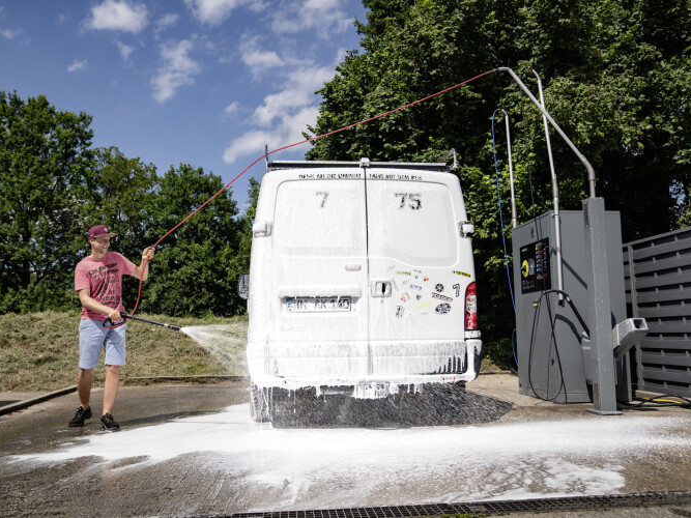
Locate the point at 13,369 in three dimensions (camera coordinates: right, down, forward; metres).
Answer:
(-6.96, 2.32, 12.78)

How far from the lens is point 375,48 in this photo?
23.0m

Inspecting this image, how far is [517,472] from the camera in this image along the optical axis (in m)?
3.93

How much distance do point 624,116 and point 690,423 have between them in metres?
11.0

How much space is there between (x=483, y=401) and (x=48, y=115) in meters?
38.2

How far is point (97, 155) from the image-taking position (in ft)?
144

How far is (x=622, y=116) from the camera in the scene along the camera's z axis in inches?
596

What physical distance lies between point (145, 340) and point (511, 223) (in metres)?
10.1

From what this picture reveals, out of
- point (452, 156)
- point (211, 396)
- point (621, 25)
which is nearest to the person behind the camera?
point (452, 156)

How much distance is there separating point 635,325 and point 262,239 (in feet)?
13.7

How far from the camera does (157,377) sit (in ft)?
42.1

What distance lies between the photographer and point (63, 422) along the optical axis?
704 centimetres

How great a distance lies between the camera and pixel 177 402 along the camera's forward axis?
29.6ft

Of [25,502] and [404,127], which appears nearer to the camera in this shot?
[25,502]

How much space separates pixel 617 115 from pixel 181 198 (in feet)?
120

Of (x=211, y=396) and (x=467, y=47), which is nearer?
(x=211, y=396)

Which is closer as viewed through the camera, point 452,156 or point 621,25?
point 452,156

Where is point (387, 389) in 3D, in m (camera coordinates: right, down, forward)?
(0.39, 1.18, 5.54)

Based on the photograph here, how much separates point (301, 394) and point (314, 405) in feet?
7.59

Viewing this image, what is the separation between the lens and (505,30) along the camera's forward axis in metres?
17.2

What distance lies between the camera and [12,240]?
37.2 metres

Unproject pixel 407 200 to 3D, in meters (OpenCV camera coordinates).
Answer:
(0.59, -0.56, 5.80)

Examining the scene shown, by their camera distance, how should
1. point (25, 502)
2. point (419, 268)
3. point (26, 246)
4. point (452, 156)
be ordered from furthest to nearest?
point (26, 246) > point (452, 156) > point (419, 268) > point (25, 502)
